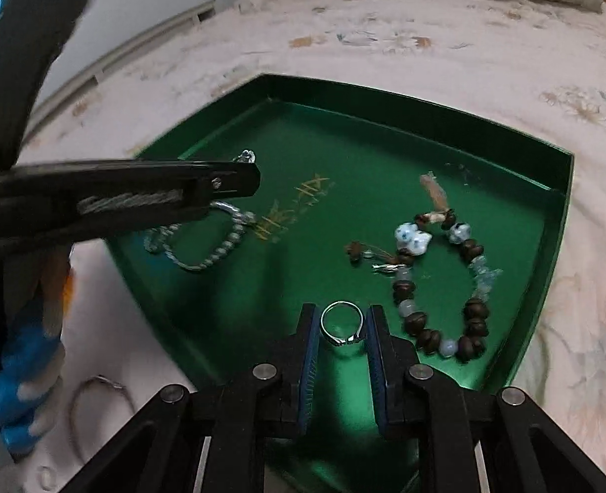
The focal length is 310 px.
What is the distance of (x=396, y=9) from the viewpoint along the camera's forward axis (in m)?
0.553

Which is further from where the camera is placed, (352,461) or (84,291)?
(84,291)

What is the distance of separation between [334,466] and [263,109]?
1.014ft

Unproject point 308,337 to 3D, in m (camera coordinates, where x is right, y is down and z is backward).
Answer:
(0.001, 0.029, -0.094)

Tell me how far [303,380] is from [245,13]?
1.301 m

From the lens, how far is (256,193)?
0.211 meters

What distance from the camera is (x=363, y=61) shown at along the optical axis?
33.3cm

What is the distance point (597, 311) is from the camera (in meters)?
0.096

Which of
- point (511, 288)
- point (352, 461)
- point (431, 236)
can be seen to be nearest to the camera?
point (352, 461)

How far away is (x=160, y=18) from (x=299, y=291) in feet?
6.145

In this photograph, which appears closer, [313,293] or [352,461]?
[352,461]

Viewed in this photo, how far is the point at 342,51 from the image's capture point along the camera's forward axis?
1.230ft

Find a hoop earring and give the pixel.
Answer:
[101,395]

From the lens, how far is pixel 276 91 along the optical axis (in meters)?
0.294

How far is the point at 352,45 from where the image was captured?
0.386m

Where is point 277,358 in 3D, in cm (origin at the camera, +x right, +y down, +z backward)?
(-0.8, 3.3, -8.6)

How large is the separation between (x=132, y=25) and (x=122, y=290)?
1686 mm

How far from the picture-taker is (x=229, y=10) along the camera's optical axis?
965 millimetres

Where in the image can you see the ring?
(341, 324)
